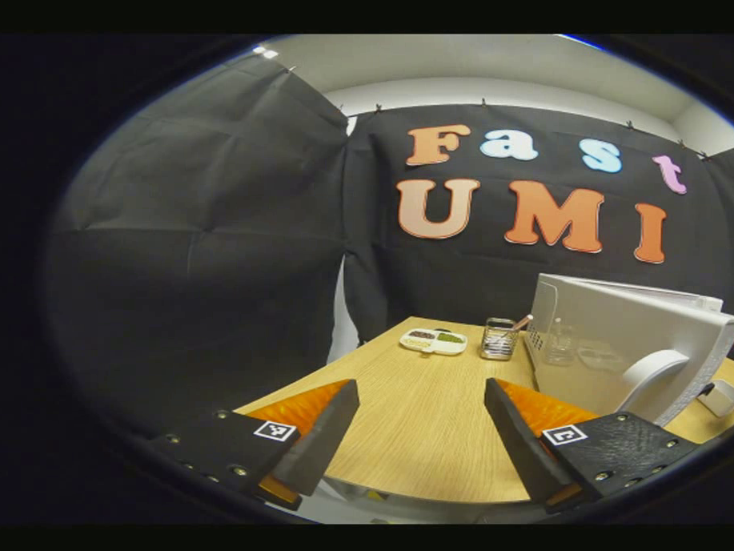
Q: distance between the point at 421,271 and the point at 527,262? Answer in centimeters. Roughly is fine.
42
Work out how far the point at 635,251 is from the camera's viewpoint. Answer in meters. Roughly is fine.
0.57
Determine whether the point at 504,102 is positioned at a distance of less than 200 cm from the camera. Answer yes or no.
yes
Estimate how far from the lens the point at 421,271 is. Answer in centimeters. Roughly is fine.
101
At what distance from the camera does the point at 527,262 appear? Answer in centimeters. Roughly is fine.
81
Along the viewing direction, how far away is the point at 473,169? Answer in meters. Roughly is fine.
0.90
